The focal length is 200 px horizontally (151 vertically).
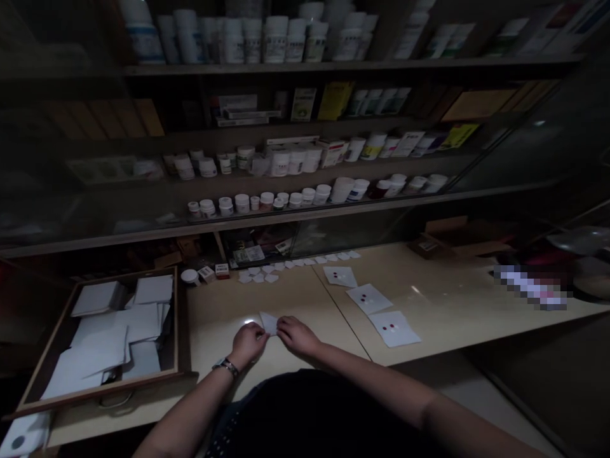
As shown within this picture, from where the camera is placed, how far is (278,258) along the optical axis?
0.761 meters

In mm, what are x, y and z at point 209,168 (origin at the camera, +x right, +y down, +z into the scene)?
(-213, -185, 416)

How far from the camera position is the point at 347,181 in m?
0.570

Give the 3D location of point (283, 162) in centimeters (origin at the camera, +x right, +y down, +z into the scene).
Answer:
(-4.9, -19.6, 44.9)

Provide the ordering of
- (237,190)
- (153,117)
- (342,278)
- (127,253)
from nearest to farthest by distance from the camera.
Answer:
(153,117), (237,190), (127,253), (342,278)

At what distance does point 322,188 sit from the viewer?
0.559m

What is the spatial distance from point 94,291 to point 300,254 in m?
0.676

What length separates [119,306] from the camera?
1.559ft

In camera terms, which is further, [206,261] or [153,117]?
[206,261]

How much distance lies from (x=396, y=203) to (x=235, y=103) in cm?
56.5

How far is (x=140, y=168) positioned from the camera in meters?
0.367

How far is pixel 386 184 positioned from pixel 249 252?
506mm

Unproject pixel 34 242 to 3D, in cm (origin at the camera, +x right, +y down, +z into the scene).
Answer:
(-80.4, 5.8, 41.1)

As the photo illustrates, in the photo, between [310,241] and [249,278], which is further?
[310,241]

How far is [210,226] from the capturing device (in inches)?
17.87

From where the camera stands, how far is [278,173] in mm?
468

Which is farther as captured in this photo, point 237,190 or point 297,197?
point 297,197

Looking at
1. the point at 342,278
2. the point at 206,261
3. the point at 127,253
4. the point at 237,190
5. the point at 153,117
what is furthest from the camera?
the point at 342,278

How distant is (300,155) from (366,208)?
29.2 cm

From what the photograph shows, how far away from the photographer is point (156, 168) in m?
0.379

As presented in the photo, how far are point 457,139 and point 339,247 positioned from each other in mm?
523

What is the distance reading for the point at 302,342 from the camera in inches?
19.78

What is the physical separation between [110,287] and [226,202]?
488mm
